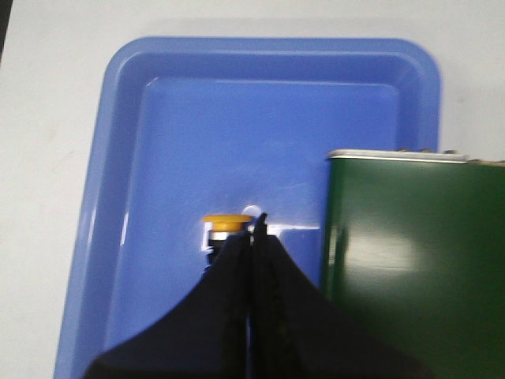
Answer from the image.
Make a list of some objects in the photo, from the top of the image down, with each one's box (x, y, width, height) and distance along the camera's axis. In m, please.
1. blue tray: [54, 38, 386, 341]; 0.328 m
2. dark green box: [321, 150, 184, 229]; 0.227 m

